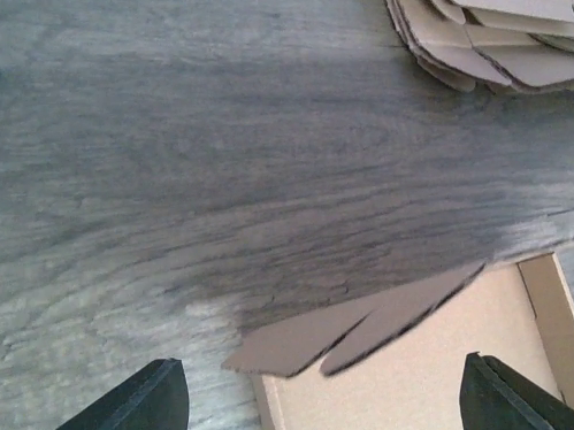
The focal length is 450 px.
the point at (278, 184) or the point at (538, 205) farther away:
The point at (538, 205).
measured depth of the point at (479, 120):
32.8cm.
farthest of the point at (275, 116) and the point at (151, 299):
The point at (275, 116).
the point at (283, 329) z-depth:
22.1cm.
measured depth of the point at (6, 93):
23.9cm.
